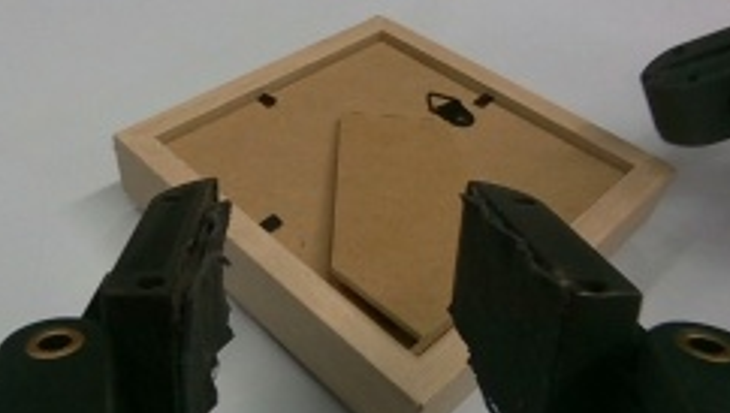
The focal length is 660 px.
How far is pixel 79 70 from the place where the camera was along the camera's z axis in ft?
0.870

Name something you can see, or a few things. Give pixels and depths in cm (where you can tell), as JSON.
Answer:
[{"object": "small metal hanger", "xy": [453, 110]}, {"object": "folded easel stand", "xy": [405, 221], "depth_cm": 17.9}]

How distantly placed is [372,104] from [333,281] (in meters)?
0.079

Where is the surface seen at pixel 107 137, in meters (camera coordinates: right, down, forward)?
(-0.097, -0.026, 0.237)

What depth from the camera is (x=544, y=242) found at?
0.085m

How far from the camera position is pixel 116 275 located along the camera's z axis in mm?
74

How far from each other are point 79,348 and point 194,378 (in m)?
0.016

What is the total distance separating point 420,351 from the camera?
0.153 meters

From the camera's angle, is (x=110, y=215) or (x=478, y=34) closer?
(x=110, y=215)

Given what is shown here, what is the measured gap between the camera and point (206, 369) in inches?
3.35

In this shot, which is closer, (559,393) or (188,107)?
(559,393)

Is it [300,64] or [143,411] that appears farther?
[300,64]

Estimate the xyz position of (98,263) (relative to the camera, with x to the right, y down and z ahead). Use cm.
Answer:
(-8.3, 1.8, 19.4)

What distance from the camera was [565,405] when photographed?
78 millimetres

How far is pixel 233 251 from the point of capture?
0.172m

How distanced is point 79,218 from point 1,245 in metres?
0.026

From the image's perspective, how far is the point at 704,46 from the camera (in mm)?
191

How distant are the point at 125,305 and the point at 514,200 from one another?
57mm
